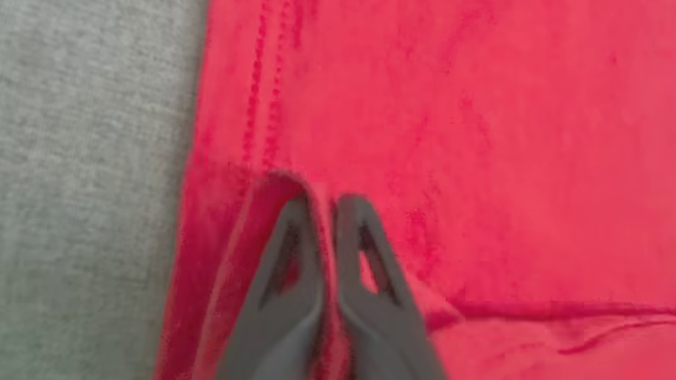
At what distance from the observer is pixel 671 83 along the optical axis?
0.671 feet

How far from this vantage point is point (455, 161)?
148 mm

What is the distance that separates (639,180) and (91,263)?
16.2 cm

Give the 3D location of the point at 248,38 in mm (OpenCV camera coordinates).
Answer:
(-18, -30, 118)

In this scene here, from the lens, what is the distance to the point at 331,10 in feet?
0.438

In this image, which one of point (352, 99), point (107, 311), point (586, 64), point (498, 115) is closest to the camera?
point (107, 311)

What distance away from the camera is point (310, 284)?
82 millimetres

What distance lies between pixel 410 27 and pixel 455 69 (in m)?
0.016

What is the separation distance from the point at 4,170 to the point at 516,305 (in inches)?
4.70

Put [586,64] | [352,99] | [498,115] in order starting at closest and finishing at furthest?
1. [352,99]
2. [498,115]
3. [586,64]

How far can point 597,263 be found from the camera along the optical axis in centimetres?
17.3

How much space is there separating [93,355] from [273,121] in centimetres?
5.3

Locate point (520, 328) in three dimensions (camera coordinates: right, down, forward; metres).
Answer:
(0.045, 0.034, 0.148)

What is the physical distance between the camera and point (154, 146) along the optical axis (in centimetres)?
11.0

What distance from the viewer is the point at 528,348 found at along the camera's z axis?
0.145 m

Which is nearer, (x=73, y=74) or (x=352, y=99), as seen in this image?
(x=73, y=74)

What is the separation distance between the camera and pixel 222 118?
4.50 inches

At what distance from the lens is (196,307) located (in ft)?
0.358

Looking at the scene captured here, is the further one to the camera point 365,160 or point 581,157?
point 581,157

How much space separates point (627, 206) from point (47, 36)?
16.4 centimetres

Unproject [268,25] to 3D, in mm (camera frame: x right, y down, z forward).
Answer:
(-14, -33, 121)

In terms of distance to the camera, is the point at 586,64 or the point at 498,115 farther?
the point at 586,64

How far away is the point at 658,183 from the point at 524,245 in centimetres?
6.7
